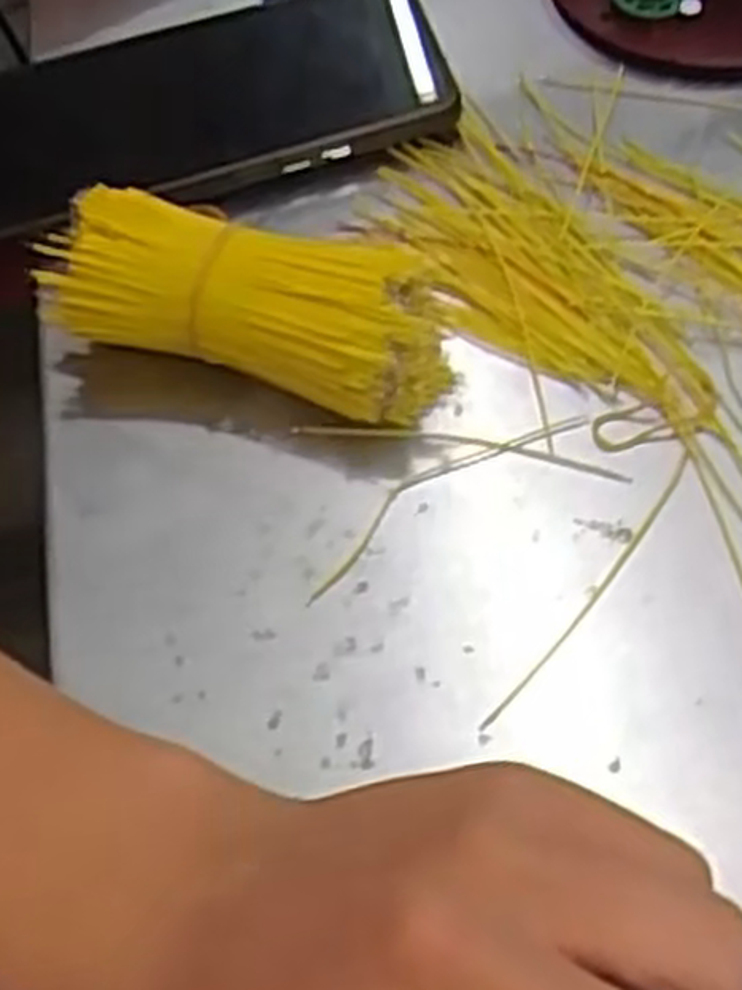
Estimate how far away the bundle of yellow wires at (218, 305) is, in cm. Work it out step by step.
Opposite edges: (35, 270), (447, 358)
Actual size ≈ 12.2 cm
Size in pixels = sqrt((447 - 35)^2 + (358 - 270)^2) = 421 px
Focal length ≈ 1230 px
Distance from the camera = focal length * actual size / size in pixels = 1230 * 12.2 / 421 = 35.6 cm
